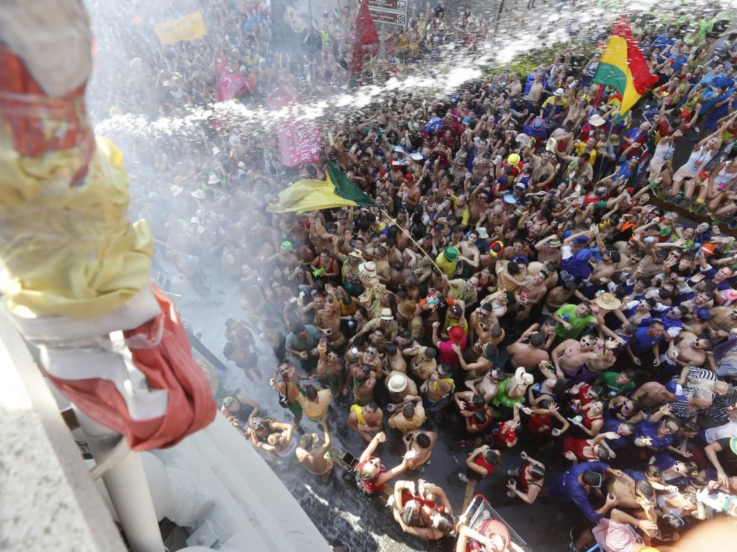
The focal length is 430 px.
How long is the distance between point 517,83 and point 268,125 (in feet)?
22.3

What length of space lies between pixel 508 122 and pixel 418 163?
2.32 metres

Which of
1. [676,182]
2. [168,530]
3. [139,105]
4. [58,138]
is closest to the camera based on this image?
[58,138]

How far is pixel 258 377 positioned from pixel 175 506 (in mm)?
4113

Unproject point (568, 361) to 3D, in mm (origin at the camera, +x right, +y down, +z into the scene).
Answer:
(2883, 1230, 6218)

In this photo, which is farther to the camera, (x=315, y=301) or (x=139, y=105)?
(x=139, y=105)

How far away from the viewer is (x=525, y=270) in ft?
23.2

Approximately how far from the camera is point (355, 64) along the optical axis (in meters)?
15.0

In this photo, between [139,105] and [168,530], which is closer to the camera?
[168,530]

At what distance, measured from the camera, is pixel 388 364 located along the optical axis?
21.1 feet

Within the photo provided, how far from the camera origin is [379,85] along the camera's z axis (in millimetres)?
14103

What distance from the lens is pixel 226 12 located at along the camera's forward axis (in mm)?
18432

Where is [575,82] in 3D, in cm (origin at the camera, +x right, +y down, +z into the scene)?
(523, -490, 1091)

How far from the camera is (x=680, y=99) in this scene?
423 inches

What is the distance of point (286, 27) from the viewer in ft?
57.7

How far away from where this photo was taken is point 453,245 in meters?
7.89

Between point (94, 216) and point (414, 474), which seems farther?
point (414, 474)

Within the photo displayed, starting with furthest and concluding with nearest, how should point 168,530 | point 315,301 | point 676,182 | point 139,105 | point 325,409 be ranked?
point 139,105, point 676,182, point 315,301, point 325,409, point 168,530

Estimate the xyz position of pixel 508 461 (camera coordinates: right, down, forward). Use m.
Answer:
(2.08, 2.76, 6.43)

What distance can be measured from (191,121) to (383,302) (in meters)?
10.0

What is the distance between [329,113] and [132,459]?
11.9 meters

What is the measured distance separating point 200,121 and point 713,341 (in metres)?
13.6

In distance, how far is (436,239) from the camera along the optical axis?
7951mm
